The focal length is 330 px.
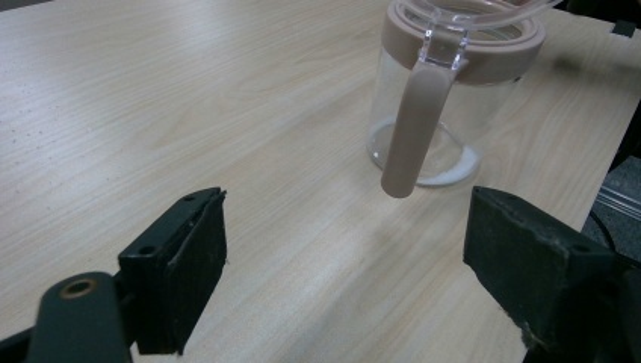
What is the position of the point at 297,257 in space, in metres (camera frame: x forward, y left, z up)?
(0.178, 0.013, -0.041)

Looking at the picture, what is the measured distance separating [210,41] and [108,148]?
0.176 metres

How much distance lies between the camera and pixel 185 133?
0.243m

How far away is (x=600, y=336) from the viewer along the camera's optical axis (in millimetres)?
61

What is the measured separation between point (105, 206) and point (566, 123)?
0.348 meters

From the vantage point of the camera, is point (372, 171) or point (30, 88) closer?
point (372, 171)

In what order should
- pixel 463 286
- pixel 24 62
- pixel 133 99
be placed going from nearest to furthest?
pixel 463 286 < pixel 133 99 < pixel 24 62

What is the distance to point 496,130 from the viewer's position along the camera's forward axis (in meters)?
0.260

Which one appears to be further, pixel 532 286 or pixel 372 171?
pixel 372 171

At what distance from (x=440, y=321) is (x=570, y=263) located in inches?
4.37

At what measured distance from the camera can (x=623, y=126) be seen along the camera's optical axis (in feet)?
0.886

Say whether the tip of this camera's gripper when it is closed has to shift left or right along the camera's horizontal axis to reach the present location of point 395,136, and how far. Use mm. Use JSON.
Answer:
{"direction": "right", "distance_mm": 26}

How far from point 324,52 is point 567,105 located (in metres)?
0.232

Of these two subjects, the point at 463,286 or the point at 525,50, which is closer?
the point at 525,50

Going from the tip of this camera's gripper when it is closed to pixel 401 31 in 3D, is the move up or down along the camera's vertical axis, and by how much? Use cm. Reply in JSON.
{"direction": "up", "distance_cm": 8.1}

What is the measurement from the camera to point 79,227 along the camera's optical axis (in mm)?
185

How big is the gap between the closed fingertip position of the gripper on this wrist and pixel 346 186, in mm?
101

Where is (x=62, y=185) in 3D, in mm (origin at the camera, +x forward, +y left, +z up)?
(205, 163, -2)

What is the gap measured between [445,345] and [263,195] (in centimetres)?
12.8

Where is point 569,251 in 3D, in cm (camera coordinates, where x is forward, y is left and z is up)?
(6.1, -4.7, -1.3)

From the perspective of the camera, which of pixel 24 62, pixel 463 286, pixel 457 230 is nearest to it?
pixel 463 286

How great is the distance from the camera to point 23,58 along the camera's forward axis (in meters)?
0.309

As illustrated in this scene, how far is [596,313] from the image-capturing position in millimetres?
62

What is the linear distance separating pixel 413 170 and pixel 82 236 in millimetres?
183

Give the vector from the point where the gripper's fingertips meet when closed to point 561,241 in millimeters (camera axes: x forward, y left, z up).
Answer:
(-49, -38, -4)

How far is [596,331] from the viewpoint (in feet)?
0.203

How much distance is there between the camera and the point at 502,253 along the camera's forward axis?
0.080m
